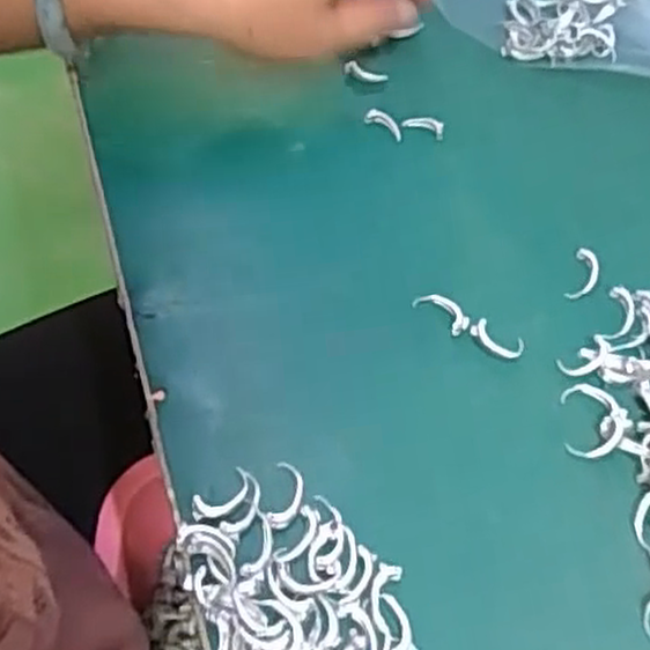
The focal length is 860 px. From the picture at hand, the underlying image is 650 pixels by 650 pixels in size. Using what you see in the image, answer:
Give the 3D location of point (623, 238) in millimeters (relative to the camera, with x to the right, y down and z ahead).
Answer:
(128, -38, 367)

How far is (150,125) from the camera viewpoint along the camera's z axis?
0.387 meters

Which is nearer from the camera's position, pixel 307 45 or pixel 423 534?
pixel 423 534

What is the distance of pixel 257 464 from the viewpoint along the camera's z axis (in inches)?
12.28

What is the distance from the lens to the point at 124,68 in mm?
399

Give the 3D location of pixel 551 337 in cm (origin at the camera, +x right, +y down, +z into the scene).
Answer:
(8.9, 0.3, 34.2)

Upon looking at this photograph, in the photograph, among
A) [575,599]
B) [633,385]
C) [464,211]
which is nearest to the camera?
[575,599]

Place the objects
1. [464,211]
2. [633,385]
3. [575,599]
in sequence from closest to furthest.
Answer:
[575,599]
[633,385]
[464,211]

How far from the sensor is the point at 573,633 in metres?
0.295

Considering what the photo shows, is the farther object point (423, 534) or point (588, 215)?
point (588, 215)

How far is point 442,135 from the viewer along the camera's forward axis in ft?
1.271

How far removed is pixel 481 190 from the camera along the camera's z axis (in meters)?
0.377

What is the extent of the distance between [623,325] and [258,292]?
0.145 m

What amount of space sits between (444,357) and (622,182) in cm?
12.4

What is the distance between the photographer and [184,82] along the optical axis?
1.309 ft

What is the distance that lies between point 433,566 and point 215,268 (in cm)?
13.7

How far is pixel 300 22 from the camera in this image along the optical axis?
1.105 ft

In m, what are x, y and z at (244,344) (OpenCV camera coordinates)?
(-0.030, 0.005, 0.336)

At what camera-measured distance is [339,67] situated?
40.1 centimetres

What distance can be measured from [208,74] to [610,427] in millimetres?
238

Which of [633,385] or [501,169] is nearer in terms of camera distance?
[633,385]

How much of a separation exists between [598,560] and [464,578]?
0.046 metres

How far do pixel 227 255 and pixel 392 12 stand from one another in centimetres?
12.8
